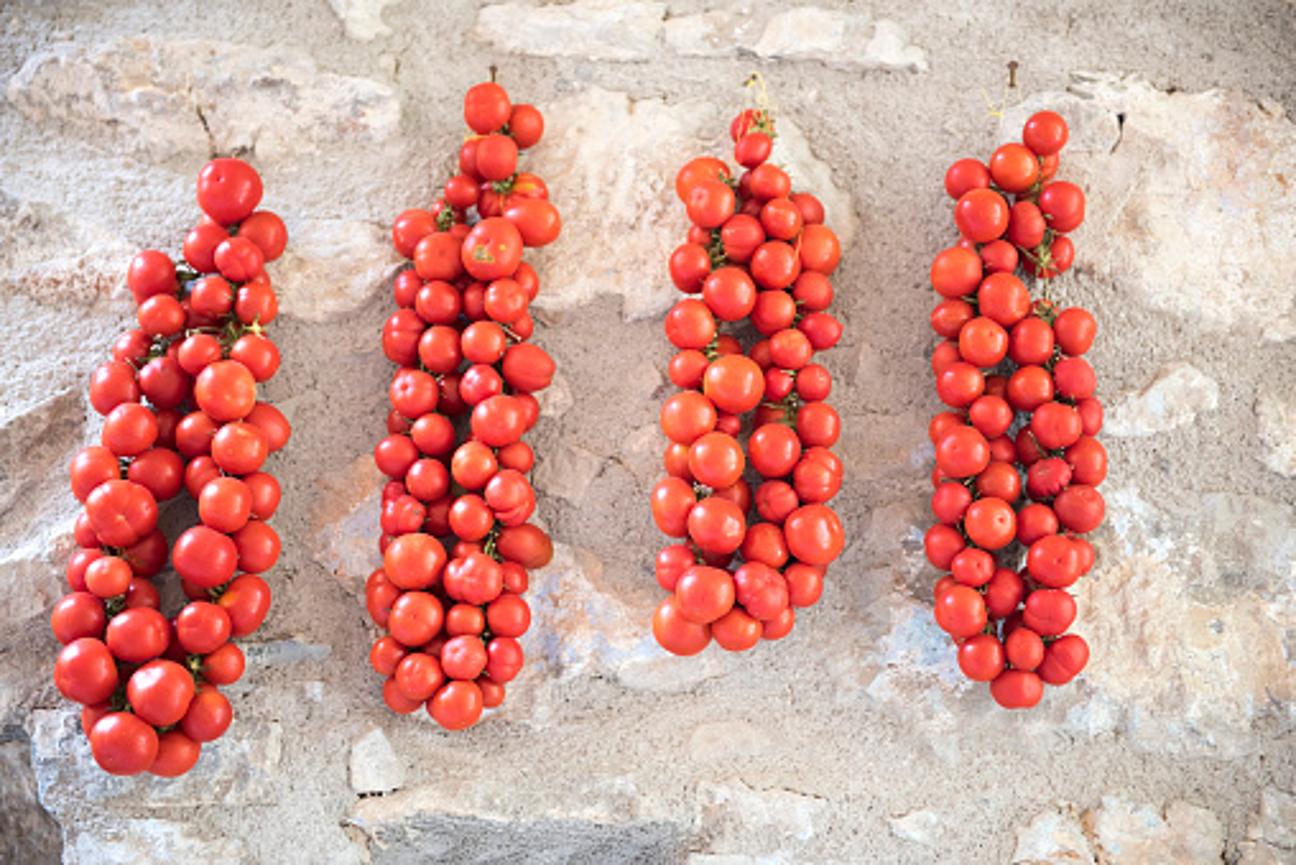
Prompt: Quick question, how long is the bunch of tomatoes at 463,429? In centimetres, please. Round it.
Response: Best guess, 45cm.

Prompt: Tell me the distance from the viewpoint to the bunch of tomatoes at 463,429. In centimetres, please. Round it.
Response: 104cm, roughly.

